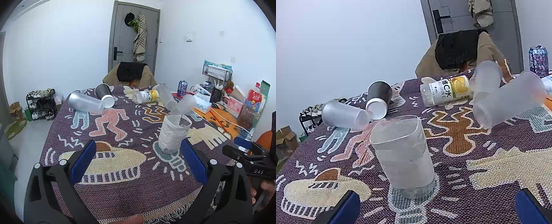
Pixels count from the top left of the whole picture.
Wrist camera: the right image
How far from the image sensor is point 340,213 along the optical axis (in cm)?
8.4

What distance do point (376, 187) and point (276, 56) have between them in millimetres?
2584

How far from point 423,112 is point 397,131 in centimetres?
27.8

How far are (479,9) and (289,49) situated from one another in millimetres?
2134

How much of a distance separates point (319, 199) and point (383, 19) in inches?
71.72

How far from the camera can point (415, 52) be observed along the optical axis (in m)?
1.874

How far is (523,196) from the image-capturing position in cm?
8.9

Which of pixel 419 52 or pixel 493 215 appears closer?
pixel 493 215

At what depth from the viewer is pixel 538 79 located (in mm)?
343

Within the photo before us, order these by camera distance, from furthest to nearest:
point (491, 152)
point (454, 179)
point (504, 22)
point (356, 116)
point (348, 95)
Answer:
point (348, 95) > point (504, 22) > point (356, 116) > point (491, 152) > point (454, 179)

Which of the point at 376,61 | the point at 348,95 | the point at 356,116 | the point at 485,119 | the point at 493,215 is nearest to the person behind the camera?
the point at 493,215

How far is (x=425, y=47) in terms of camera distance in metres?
1.844

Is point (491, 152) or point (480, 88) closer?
point (491, 152)

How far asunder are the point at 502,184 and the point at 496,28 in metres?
1.823

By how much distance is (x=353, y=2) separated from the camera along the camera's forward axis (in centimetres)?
171.6

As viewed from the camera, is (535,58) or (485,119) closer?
(485,119)

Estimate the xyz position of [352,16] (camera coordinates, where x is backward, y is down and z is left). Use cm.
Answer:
(-177.4, -99.2, 64.3)

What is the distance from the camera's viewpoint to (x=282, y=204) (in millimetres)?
301

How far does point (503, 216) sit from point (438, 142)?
0.201m

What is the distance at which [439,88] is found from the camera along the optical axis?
515mm

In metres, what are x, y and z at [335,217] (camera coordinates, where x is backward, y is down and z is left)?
(-0.080, 0.050, 0.040)

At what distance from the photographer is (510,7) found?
60.88 inches

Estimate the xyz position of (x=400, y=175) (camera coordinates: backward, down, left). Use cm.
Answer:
(-23.1, 7.8, 1.7)
